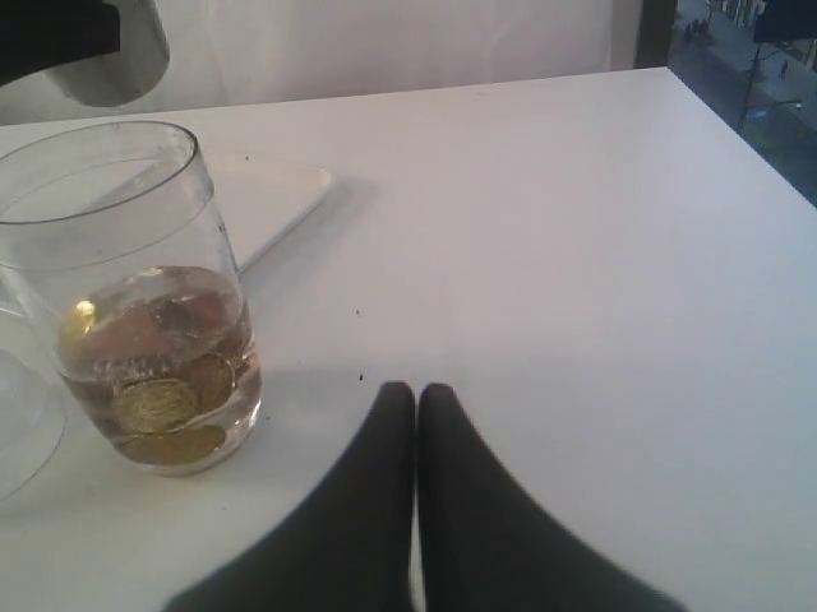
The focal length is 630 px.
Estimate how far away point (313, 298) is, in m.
0.411
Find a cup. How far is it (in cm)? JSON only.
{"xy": [118, 262], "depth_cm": 22.2}
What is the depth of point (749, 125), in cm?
220.2
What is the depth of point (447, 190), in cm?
51.4
